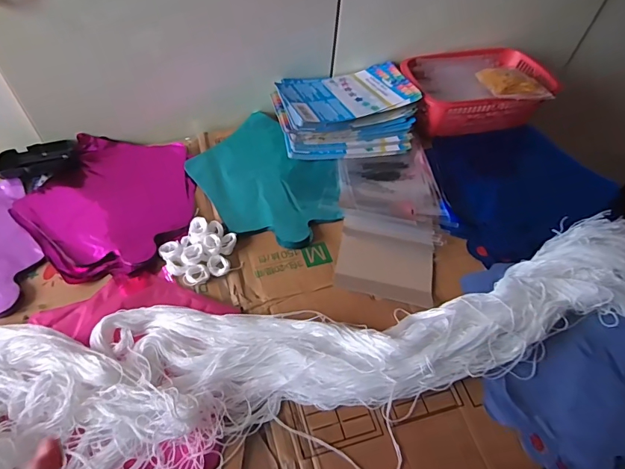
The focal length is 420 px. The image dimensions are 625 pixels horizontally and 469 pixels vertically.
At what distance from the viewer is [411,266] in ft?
1.751

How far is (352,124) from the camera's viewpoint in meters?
0.631

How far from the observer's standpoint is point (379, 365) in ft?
1.422

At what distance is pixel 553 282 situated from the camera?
19.72 inches

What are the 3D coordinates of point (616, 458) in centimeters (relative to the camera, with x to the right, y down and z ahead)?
(29.4, 21.9, 43.7)

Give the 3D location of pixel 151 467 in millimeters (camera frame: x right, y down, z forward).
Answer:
(-149, 215, 374)

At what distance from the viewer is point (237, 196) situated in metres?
0.588

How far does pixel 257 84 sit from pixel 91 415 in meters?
0.546

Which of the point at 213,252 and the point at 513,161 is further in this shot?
the point at 513,161

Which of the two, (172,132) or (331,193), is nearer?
(331,193)

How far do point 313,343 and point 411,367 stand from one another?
104mm

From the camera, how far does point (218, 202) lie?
0.580m

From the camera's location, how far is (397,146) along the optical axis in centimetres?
66.0

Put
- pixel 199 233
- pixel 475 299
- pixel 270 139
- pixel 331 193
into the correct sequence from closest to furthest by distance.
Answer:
pixel 475 299
pixel 199 233
pixel 331 193
pixel 270 139

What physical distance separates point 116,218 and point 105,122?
0.188 m

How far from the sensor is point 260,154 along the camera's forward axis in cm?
64.9

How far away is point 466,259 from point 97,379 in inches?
17.65

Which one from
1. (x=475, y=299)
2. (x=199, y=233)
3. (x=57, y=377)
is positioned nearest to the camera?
(x=57, y=377)

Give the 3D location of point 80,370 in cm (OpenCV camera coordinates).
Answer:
(-22.6, 13.2, 38.9)

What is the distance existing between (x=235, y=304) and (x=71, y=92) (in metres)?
0.422

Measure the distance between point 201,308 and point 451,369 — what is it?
0.915ft

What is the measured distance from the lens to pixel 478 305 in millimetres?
474

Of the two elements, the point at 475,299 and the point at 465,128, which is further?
the point at 465,128
